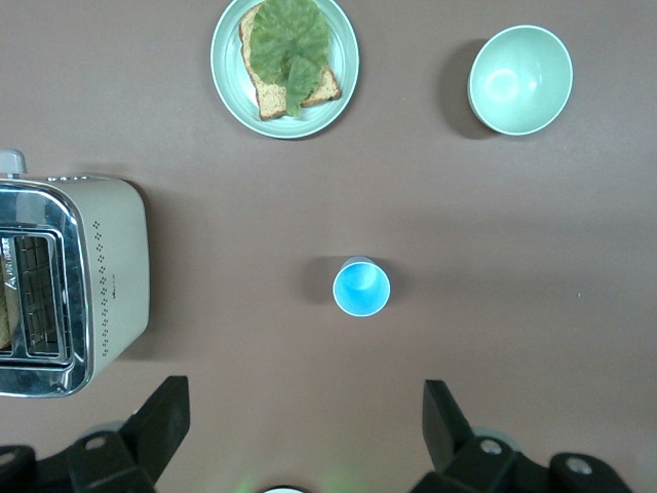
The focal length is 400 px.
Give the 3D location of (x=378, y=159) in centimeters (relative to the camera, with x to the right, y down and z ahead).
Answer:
(6.8, -13.4, 58.5)

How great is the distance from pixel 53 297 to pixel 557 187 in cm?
68.5

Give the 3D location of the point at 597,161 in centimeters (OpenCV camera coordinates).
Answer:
(39.8, -13.3, 59.0)

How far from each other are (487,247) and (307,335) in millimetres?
315

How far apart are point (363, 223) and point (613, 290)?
41.8cm

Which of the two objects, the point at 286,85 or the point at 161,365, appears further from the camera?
the point at 161,365

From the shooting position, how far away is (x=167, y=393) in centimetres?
13.5

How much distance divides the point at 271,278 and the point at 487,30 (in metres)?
0.474

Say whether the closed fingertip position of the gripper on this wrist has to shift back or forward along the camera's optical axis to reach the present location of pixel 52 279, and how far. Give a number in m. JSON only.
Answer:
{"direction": "forward", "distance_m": 0.268}

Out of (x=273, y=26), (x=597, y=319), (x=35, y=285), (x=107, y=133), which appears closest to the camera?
(x=35, y=285)

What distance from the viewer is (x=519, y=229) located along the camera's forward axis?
610 mm

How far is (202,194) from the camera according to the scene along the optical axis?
23.27 inches

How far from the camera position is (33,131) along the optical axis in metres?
0.568

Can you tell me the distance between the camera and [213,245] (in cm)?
60.8

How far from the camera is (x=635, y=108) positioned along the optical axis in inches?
22.62

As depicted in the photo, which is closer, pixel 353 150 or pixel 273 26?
pixel 273 26

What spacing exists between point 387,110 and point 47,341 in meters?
0.525

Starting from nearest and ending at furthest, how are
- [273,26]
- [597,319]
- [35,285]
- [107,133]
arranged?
[35,285] < [273,26] < [107,133] < [597,319]

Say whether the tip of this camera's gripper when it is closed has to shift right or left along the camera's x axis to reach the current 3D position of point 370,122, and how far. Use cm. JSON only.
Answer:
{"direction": "right", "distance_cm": 6.6}

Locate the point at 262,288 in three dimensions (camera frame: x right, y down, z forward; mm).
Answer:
(-109, 58, 623)

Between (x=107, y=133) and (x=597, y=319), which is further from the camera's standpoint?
(x=597, y=319)

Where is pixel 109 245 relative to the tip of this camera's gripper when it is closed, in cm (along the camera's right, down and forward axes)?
(-25.9, -6.8, 31.5)

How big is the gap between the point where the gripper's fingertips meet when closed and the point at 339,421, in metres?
0.560

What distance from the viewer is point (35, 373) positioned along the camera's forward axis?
456 millimetres

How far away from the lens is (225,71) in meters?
0.546

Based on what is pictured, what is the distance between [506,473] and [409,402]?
0.614 meters

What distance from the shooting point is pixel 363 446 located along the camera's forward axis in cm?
68.6
